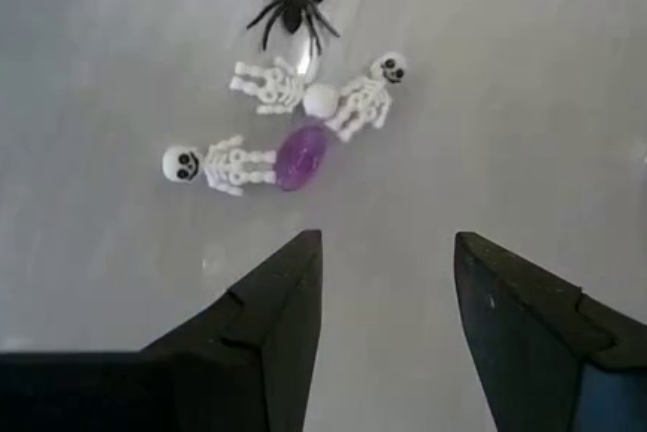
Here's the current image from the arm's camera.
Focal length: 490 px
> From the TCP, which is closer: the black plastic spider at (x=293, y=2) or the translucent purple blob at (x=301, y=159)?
the translucent purple blob
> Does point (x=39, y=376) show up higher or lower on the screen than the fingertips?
lower
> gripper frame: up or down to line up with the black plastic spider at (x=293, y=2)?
up
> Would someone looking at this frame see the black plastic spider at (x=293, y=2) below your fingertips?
no
